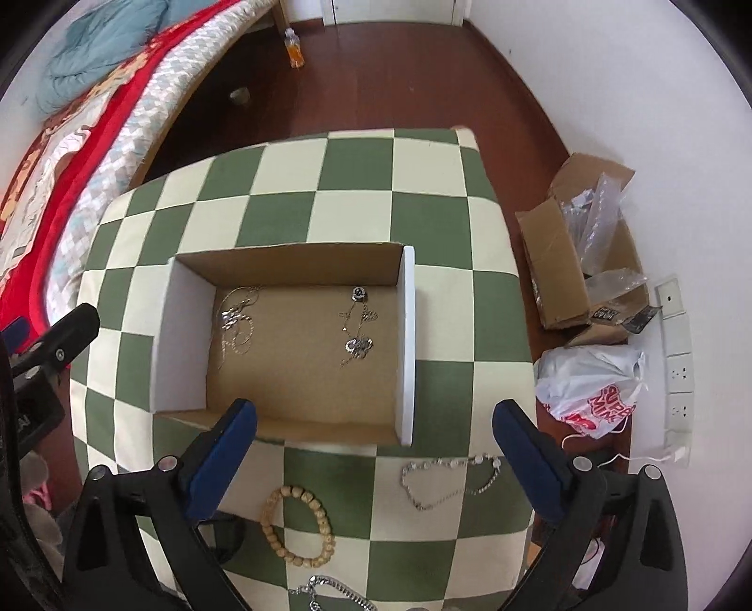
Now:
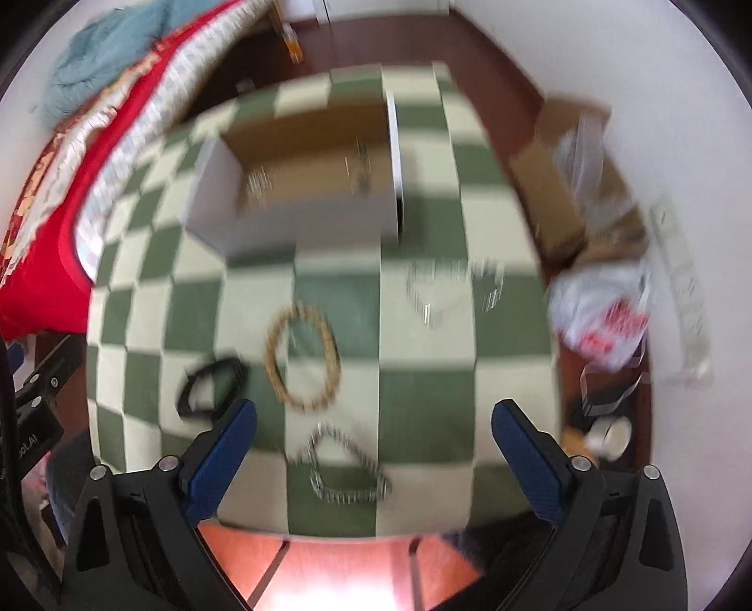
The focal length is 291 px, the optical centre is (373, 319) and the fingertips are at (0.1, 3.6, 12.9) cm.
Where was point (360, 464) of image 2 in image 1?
[351, 599]
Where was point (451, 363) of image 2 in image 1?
[435, 539]
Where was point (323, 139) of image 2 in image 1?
[314, 275]
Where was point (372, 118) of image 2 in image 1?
[379, 261]
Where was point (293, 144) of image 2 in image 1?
[276, 276]
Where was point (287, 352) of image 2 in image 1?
[283, 520]
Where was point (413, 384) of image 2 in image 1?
[400, 553]
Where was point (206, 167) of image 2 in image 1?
[163, 308]
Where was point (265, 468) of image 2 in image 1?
[269, 590]
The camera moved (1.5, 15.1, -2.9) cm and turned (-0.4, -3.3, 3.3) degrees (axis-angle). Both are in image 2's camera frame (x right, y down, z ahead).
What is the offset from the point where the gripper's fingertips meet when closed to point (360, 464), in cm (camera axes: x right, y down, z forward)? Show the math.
In image 1: (351, 599)
Lens distortion: too large to triangulate
Depth by eye ≈ 21.0 cm
Right of the camera ≈ -1.1 cm
Down from the camera ≈ 11.5 cm
Offset = (right, down, depth) - fingertips = (-1.1, 11.5, 21.0) - (0.1, 3.6, 12.9) = (-1.2, 7.9, 8.1) cm
Would the fingertips close on that exact spot? no
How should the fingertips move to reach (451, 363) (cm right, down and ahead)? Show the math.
In image 1: (435, 539)
Lens distortion: too large to triangulate
Depth by eye ≈ 22.1 cm
Right of the camera ≈ 6.1 cm
Down from the camera ≈ 3.5 cm
Offset = (right, down, depth) - fingertips = (6.1, 3.5, 22.1) - (0.1, 3.6, 12.9) = (6.0, -0.1, 9.2) cm
Would the fingertips close on that exact spot? no
